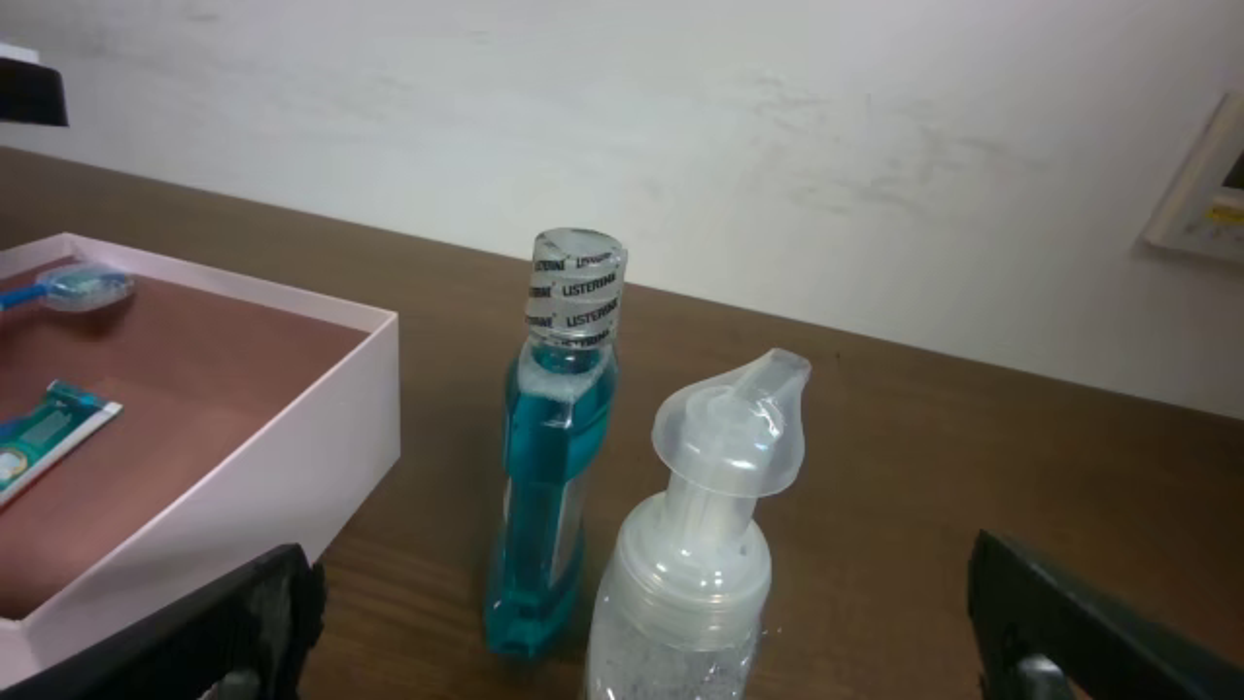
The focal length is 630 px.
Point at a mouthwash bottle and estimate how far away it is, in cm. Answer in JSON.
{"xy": [564, 370], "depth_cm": 20.9}
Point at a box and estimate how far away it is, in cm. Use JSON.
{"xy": [240, 459], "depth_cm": 21.8}
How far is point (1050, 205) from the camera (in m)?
0.524
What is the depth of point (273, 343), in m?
0.338
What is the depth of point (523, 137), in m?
0.579
